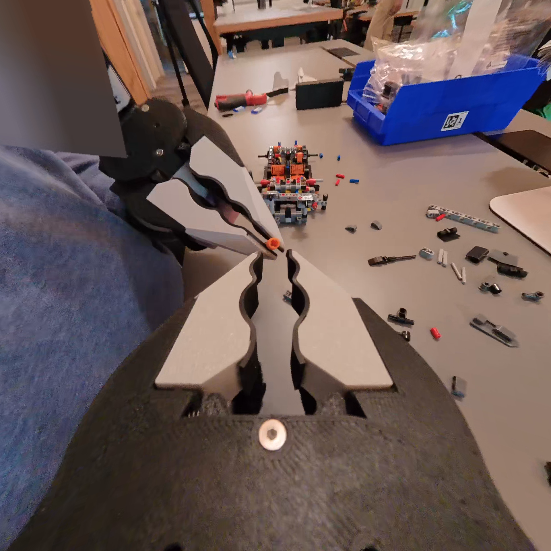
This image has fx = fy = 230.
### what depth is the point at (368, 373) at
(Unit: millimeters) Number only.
66

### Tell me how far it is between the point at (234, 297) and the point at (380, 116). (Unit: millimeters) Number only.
526

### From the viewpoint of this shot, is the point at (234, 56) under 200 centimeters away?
Yes

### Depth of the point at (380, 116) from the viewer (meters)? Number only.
0.449

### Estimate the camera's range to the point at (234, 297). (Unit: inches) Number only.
3.7

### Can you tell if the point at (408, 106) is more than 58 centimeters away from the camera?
No

